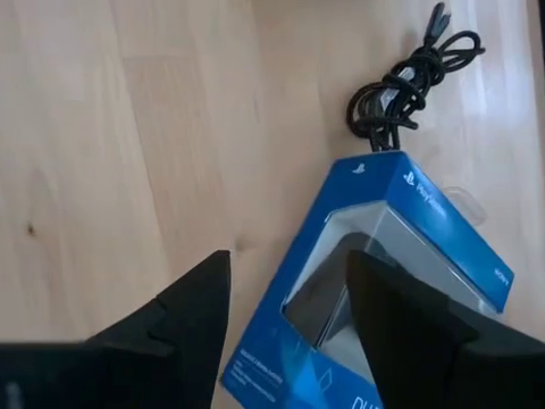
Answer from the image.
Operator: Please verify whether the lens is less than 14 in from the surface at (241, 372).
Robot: Yes.
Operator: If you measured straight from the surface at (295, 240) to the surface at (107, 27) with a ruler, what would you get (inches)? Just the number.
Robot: 6.8
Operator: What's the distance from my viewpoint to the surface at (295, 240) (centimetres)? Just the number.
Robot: 25.7
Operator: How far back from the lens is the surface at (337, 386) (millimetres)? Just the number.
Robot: 196
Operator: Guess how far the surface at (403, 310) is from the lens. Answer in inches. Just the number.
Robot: 3.0
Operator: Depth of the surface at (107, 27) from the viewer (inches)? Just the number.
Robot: 7.9
